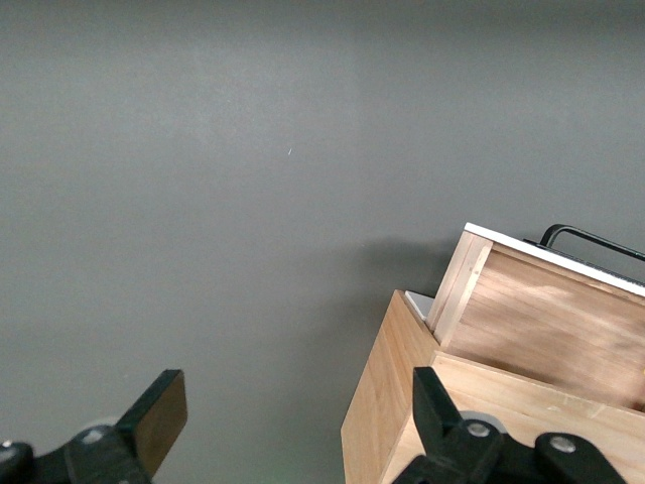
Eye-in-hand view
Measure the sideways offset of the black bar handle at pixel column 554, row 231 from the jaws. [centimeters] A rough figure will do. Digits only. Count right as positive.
26
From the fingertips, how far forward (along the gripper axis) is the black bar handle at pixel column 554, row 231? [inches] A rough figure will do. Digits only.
10
